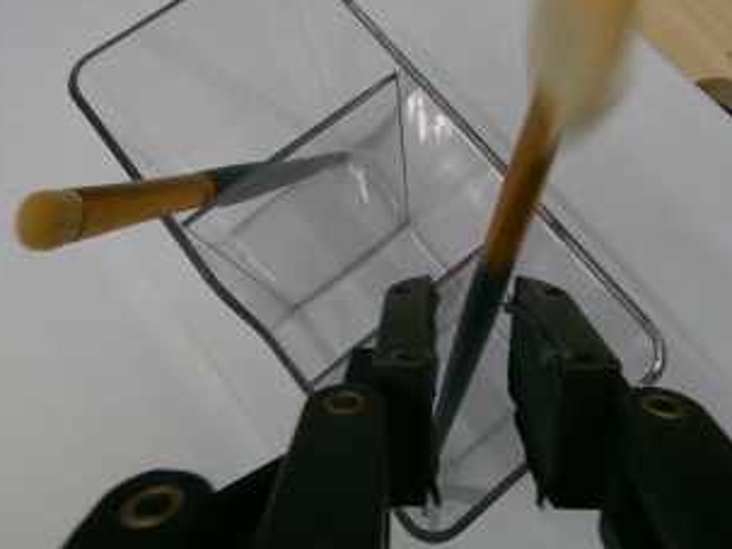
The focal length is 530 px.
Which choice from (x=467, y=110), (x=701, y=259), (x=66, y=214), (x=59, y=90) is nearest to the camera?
(x=66, y=214)

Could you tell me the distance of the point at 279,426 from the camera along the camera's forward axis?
199 millimetres

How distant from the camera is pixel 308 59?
158mm

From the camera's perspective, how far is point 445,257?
0.673ft

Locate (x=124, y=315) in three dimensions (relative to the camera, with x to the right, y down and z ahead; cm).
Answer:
(-9.5, 1.6, 21.8)

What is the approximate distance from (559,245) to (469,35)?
7.07 inches

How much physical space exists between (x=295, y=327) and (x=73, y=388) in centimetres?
8.8

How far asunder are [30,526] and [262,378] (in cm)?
9.7

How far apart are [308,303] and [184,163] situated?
80 millimetres

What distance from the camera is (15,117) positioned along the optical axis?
0.818 ft

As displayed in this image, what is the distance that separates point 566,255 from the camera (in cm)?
8.8

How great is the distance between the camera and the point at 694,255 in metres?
0.20

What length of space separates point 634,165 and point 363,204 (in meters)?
0.12

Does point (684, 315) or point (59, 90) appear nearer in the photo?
point (684, 315)

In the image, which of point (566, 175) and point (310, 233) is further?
point (566, 175)

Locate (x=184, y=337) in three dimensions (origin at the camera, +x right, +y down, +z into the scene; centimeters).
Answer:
(-7.0, 2.5, 21.3)

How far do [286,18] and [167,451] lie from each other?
0.16m

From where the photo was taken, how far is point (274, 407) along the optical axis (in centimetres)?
20.1

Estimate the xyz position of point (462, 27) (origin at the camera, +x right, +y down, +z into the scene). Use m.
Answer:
(0.044, -0.112, 0.235)

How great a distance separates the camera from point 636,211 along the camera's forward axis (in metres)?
0.20

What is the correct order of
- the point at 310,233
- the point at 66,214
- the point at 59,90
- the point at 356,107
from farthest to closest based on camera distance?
the point at 59,90 → the point at 310,233 → the point at 356,107 → the point at 66,214

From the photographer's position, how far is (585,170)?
212 millimetres
